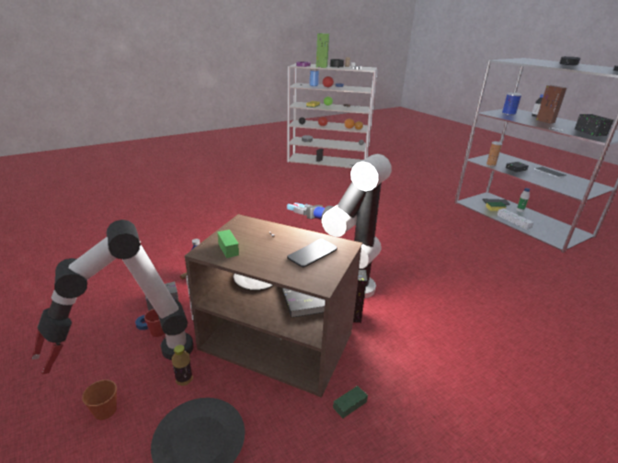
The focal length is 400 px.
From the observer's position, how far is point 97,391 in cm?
116.3

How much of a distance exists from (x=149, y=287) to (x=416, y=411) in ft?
2.92

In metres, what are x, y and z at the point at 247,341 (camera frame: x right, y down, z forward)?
(-0.220, 0.394, 1.417)

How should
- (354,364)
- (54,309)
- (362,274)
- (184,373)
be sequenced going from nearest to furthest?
1. (54,309)
2. (184,373)
3. (354,364)
4. (362,274)

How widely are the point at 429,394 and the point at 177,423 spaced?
772 mm

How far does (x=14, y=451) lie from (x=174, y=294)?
67.8cm

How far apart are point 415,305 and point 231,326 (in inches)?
29.55

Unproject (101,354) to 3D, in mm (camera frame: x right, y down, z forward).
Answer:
(-717, 425, 1350)

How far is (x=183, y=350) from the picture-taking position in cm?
120.9

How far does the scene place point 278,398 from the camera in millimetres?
1230

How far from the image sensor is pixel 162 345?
1350mm

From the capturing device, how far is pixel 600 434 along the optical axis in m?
1.18

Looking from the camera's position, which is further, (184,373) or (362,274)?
(362,274)

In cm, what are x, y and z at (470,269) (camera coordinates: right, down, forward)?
(76.0, 18.1, 190.3)

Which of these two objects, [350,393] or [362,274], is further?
[362,274]

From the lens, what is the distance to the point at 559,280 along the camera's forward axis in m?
1.85

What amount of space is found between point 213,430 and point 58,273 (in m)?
0.62

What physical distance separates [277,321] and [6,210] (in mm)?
1980

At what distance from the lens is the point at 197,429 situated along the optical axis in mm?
1121

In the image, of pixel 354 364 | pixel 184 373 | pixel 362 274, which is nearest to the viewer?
pixel 184 373

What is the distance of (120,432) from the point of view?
1.11 m

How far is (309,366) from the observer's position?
1.33 m

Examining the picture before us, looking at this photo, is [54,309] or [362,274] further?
[362,274]
